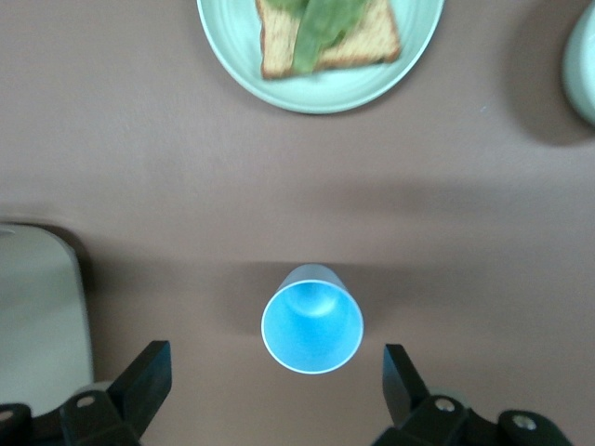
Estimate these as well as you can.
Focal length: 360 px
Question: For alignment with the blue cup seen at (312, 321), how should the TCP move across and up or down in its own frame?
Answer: Right by 2.2 cm / down by 4.6 cm.

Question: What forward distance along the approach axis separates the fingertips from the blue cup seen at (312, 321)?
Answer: Approx. 18.4 cm.

